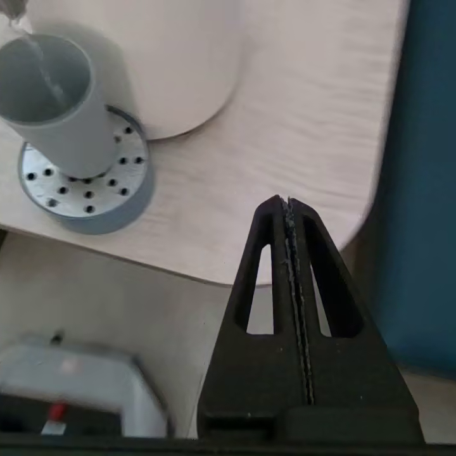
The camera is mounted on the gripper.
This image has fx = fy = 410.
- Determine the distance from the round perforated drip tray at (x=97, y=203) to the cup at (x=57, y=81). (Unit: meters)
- 0.107 m
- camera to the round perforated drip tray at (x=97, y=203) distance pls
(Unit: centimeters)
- 36.9 cm
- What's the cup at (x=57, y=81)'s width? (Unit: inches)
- 2.7 in
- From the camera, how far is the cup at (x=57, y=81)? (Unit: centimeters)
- 30.8 cm
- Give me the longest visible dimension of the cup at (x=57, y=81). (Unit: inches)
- 4.4 in
